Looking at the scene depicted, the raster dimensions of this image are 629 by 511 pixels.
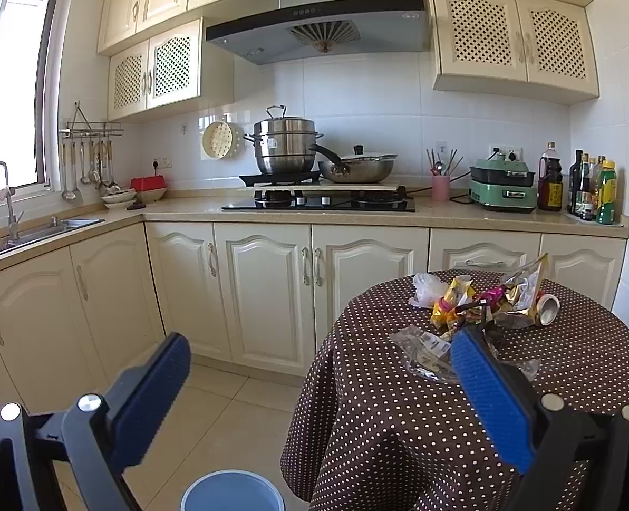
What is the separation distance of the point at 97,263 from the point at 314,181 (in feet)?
3.274

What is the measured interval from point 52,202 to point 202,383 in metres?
1.235

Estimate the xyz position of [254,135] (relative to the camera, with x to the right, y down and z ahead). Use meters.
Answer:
(-0.262, -0.523, 1.338)

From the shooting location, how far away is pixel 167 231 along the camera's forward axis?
4.362ft

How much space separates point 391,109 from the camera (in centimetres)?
143.0

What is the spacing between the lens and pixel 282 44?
1261mm

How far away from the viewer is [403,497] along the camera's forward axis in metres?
0.371

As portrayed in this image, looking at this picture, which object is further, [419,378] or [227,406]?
[227,406]

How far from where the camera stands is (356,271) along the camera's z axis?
112.9cm

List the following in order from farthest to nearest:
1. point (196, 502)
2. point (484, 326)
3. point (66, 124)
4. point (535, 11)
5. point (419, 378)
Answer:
point (66, 124) > point (535, 11) > point (196, 502) > point (484, 326) > point (419, 378)

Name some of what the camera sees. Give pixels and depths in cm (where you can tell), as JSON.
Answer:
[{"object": "tiled floor", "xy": [222, 396], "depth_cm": 132.7}, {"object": "sink", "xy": [26, 236]}]

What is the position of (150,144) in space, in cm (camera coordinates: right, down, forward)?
(-110.9, -73.1, 189.4)

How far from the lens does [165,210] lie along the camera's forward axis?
54.60 inches

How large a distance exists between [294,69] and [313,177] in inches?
25.46

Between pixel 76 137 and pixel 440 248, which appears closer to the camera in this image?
pixel 440 248

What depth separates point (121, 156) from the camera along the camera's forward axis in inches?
68.48

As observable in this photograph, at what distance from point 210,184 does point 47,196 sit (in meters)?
0.989

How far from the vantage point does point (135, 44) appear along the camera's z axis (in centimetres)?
137.4
